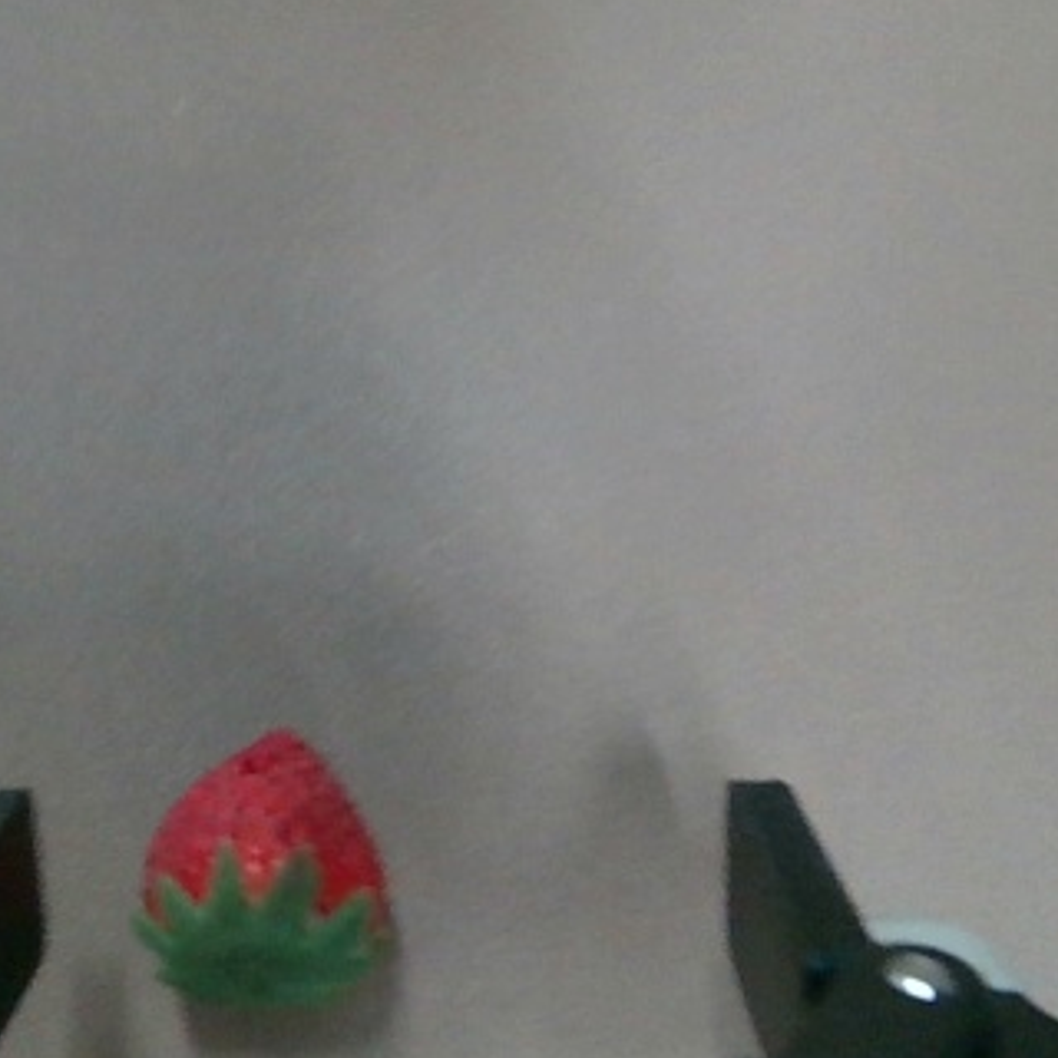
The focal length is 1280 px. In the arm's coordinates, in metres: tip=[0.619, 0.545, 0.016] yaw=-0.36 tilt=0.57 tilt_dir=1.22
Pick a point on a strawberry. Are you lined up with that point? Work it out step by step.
Strawberry: at (269, 891)
Spot straight below the gripper: (390, 880)
Error right in the picture ≈ -0.015 m
Error up in the picture ≈ -0.002 m
Picture right, in the arm's axes = (cos(yaw), sin(yaw)) = (cos(-0.36), sin(-0.36)) = (0.936, -0.352)
Picture up, in the arm's axes = (-sin(yaw), cos(yaw)) = (0.352, 0.936)
Move = error right × picture right + error up × picture up = -0.015 × (0.936, -0.352) + (-0.002) × (0.352, 0.936) = (-0.015, 0.003) m
New position = tip + move = (0.619, 0.545) + (-0.015, 0.003) = (0.604, 0.548) m
Length of the move = √((-0.015)² + 0.003²) = 0.015 m
Lined up (within 0.02 m)? 0.015 < 0.02, so yes
